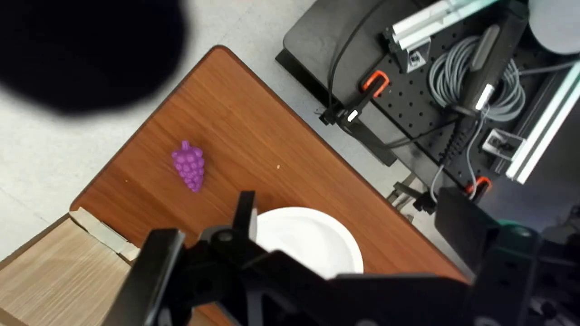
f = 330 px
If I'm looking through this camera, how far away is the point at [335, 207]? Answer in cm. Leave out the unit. 53.4
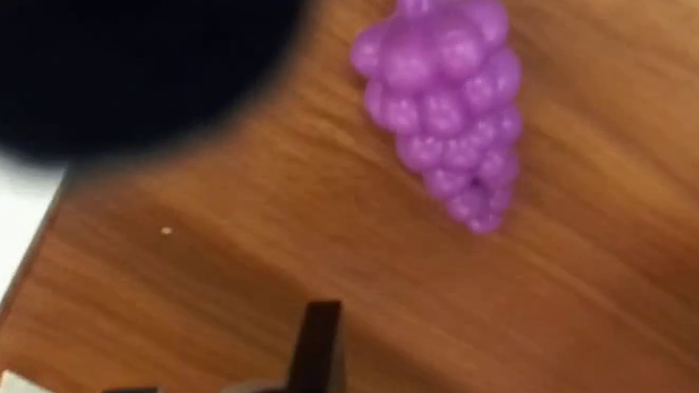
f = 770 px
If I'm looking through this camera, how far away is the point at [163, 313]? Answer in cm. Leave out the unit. 26.6
